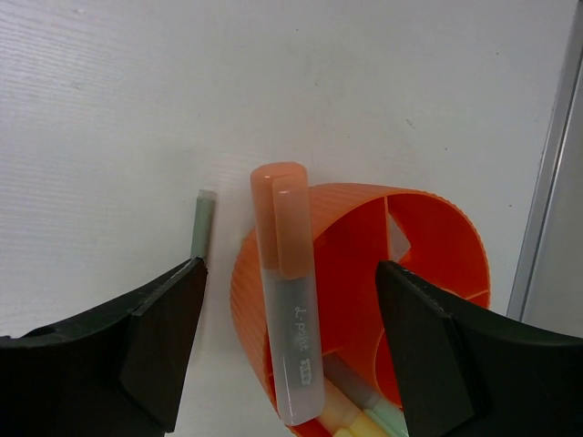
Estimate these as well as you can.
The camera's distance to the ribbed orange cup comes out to 0.23 m.
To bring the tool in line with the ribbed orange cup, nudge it right.
